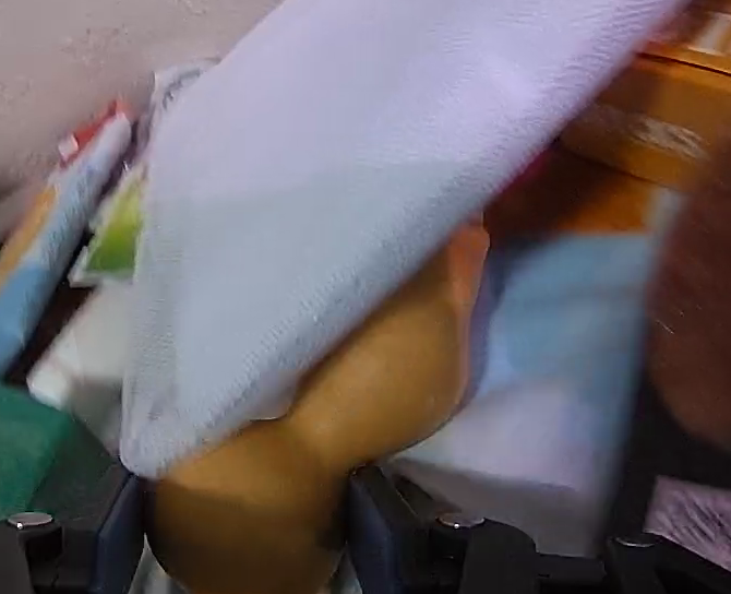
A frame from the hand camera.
- distance camera point (364, 511)
Give it in millimetres. Tell me briefly.
- That's 119 mm.
- Tell me the depth offset from point (289, 379) to point (114, 43). Give it in millimetres. Tell me briefly.
- 195 mm behind.
- Tell me which of point (567, 488) and point (85, 575) sits nearer to the lens. Tell me briefly.
- point (85, 575)
- Is it point (496, 391) or point (367, 377) that's closer to the camera? Tell me briefly.
- Point (367, 377), it seems.
- how far is it point (364, 511) to point (85, 575)
Give it in millimetres. Tell me briefly.
- Roughly 44 mm in a straight line.
- Quick check: how far is point (496, 391) from point (289, 379)? Give it in millimetres. Tell me briefly.
- I get 63 mm.
- What distance separates point (367, 377) from point (567, 488)? Give it in millimetres. Tell me briefly.
- About 52 mm apart.
